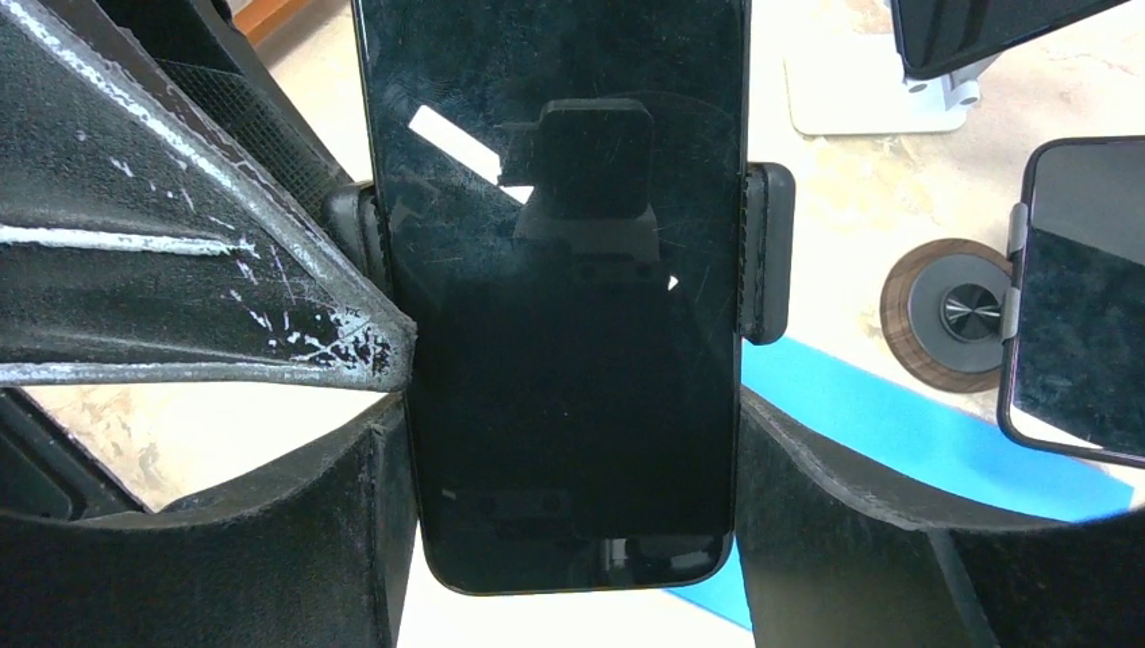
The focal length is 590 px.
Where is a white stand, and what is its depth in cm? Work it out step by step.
Location: (852, 95)
Opposite edges: (787, 88), (976, 80)
Size in the image = √((976 − 787)² + (88 − 80)²) = 189 px
True size ≈ 11.0 cm
Distance = focal length × true size / size in the image = 590 × 11.0 / 189 = 34.3 cm
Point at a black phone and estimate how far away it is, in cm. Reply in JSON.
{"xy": [952, 33], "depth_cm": 28.9}
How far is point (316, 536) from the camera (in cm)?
8.2
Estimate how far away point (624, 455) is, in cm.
12.5
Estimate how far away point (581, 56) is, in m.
0.103
